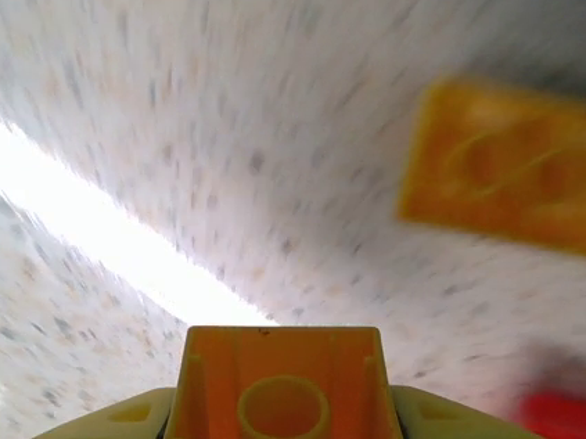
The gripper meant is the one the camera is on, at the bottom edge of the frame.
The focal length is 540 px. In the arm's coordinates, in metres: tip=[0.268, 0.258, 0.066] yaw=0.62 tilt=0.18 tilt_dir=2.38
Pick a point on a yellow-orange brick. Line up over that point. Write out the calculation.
Yellow-orange brick: at (283, 428)
Going straight down, the gripper lands at: (291, 285)
Error right in the picture ≈ -0.001 m
Error up in the picture ≈ 0.008 m (as if seen from straight overhead; perspective puts the point's pixel below the landing spot)
Picture right, in the arm's axes = (cos(yaw), sin(yaw)) = (cos(0.62), sin(0.62)) = (0.814, 0.581)
Picture up, in the arm's axes = (-sin(yaw), cos(yaw)) = (-0.581, 0.814)
Move = error right · picture right + error up · picture up = -0.001 · (0.814, 0.581) + 0.008 · (-0.581, 0.814) = (-0.005, 0.006) m
Target = tip + move = (0.268, 0.258) + (-0.005, 0.006) = (0.263, 0.264) m
Length of the move = √((-0.005)² + 0.006²) = 0.008 m
Lined up before moving (within 0.02 m)? 0.008 < 0.02, so yes
